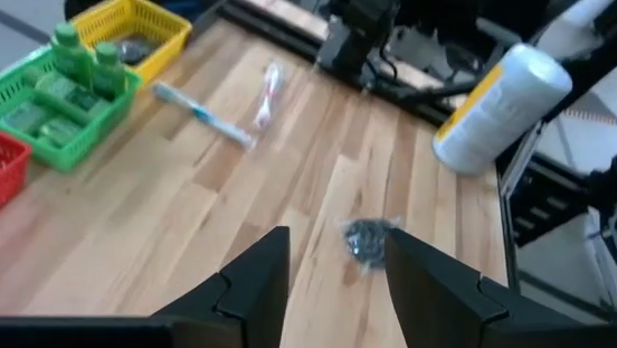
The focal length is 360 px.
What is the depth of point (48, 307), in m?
0.33
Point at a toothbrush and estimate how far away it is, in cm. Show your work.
Location: (168, 93)
Edges: (153, 85), (254, 143)
Size in the image = √((254 - 153)² + (143 - 85)²) = 116 px
True size ≈ 16.8 cm
Depth = focal length × true size / size in the image = 360 × 16.8 / 116 = 52.1 cm
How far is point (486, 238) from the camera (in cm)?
59.8
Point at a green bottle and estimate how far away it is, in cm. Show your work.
Location: (72, 56)
Edges: (55, 66), (85, 49)
Size in the image = √((85 - 55)² + (66 - 49)²) = 34 px
True size ≈ 4.2 cm
Depth = focal length × true size / size in the image = 360 × 4.2 / 34 = 44.5 cm
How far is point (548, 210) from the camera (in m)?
0.81
